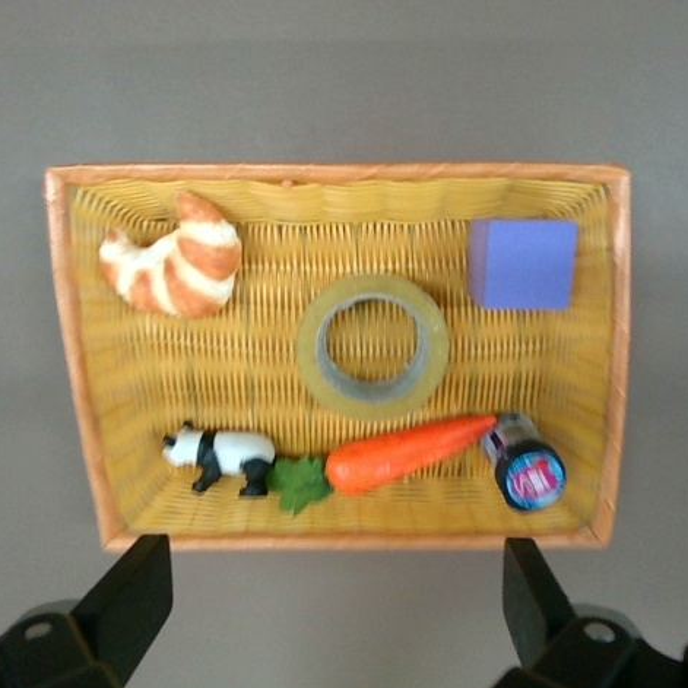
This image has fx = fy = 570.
If a sideways scanning beam hits the toy croissant after the tape, is it travelling toward the left or right? Left
If the wrist rolled 180 degrees so the camera is upside down, would the toy carrot show up to the left or right of the toy croissant? Left
